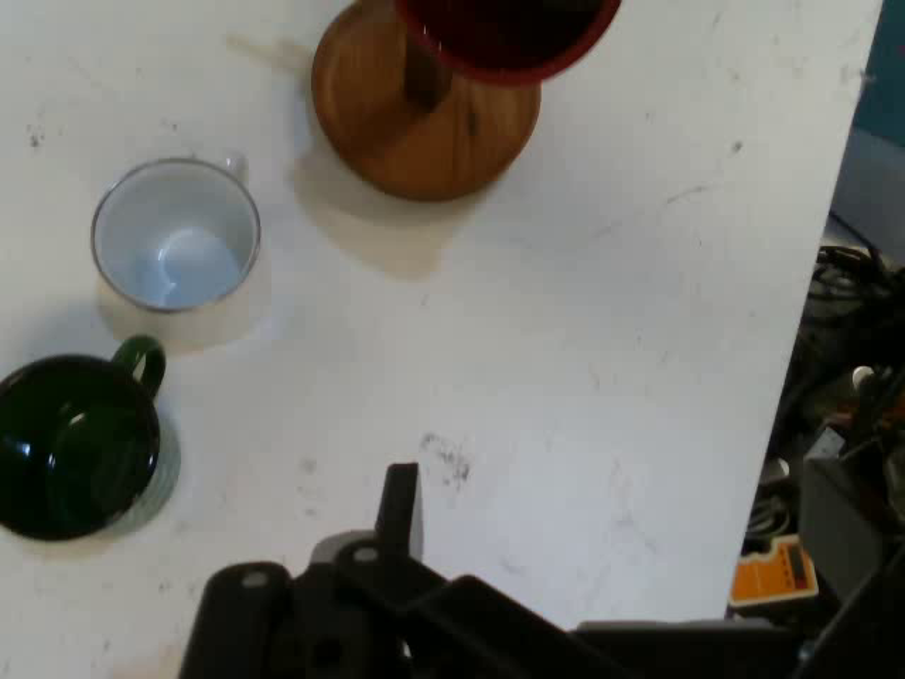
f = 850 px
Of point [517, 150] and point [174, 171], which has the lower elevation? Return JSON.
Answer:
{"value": "point [517, 150]"}
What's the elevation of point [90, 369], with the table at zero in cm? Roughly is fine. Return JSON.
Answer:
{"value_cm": 7}
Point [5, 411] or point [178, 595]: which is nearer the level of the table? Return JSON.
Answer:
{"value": "point [178, 595]"}
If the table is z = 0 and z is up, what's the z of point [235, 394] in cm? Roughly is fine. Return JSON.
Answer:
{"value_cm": 0}
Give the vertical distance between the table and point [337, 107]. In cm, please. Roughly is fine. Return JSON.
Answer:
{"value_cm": 2}
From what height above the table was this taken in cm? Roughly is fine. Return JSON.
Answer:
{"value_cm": 51}
